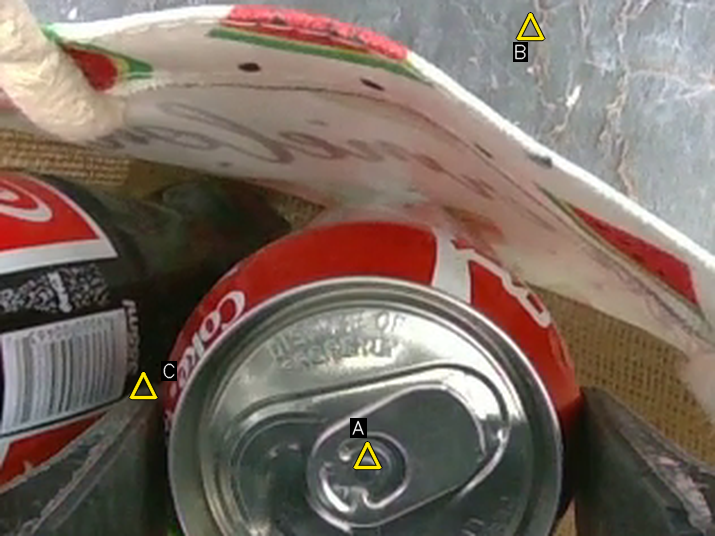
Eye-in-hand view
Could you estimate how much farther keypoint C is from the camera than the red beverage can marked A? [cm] 3.7
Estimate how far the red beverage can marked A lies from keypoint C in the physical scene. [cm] 5.4
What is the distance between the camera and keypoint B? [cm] 24.3
